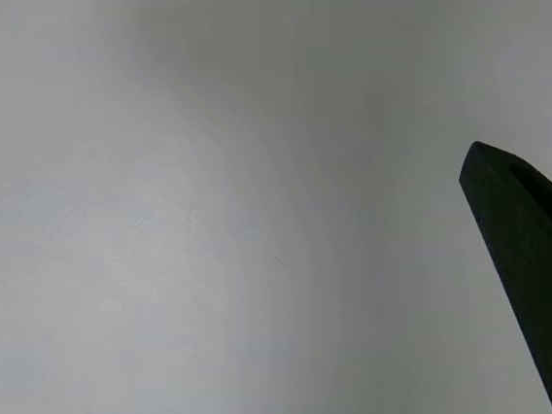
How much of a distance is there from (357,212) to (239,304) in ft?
0.21

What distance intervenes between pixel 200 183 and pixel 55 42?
0.09m

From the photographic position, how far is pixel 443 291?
11.38 inches

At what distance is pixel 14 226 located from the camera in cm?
26.5

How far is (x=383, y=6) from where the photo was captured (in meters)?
0.27

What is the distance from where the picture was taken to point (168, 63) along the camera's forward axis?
26.0cm

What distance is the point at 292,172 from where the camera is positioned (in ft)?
0.90

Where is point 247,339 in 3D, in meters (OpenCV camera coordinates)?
(-0.014, 0.059, 0.285)

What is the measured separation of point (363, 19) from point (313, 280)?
0.365 feet

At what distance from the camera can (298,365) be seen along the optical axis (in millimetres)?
289

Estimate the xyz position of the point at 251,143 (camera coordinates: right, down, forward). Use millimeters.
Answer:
(-11, -27, 270)

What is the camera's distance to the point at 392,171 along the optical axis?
0.912 ft

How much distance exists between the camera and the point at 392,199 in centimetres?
28.0

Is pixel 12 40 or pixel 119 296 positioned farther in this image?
pixel 119 296

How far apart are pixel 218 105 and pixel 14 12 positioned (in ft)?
0.31

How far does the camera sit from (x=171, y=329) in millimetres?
280

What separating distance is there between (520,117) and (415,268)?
2.98 inches

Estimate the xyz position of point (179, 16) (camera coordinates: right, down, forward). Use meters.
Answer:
(-0.040, -0.079, 0.257)

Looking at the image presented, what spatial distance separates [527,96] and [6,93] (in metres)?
0.22

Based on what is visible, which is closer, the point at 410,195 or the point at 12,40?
the point at 12,40
